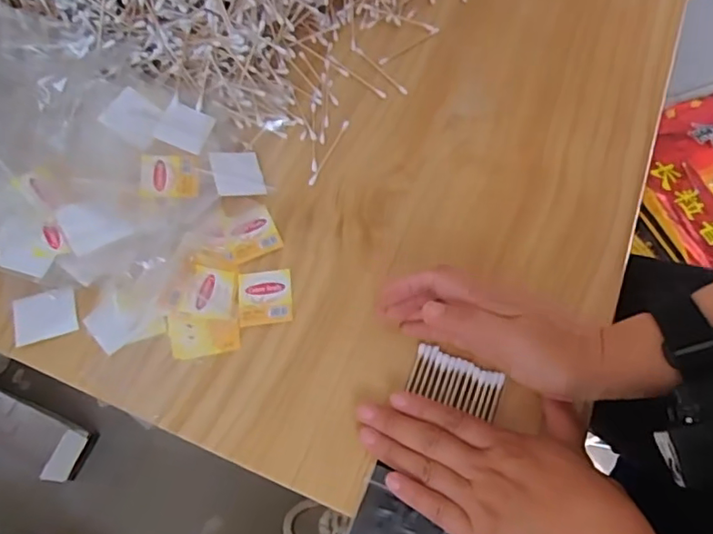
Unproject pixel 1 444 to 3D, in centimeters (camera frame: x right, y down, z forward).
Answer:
(-59.3, 29.7, 90.2)

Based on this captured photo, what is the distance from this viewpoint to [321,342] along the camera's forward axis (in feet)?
1.261

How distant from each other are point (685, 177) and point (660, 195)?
0.072 metres

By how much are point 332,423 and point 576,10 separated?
458 millimetres

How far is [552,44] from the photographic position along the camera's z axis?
510mm

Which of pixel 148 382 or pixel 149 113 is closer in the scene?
pixel 148 382

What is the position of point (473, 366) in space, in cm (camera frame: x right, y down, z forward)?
(8.0, 6.8, 36.8)

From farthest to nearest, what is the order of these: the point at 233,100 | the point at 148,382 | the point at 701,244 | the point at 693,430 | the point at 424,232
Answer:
1. the point at 701,244
2. the point at 233,100
3. the point at 424,232
4. the point at 148,382
5. the point at 693,430

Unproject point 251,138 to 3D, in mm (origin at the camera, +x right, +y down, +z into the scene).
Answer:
(-90, -111, 465)

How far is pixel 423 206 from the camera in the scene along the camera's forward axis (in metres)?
0.428

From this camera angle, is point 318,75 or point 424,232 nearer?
point 424,232

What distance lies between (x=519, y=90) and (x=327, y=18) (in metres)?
0.195

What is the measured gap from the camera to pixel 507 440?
12.85 inches

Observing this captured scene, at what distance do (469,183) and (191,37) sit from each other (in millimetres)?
267

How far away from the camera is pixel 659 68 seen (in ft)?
1.633

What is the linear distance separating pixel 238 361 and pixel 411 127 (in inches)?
9.67

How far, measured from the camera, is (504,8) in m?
0.536

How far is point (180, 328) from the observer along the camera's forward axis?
0.392m

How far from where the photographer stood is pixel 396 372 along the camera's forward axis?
1.216 feet

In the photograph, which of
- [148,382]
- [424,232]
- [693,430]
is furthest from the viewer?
[424,232]

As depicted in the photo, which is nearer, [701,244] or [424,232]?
[424,232]

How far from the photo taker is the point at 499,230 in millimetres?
408

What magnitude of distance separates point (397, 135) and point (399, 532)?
306 millimetres
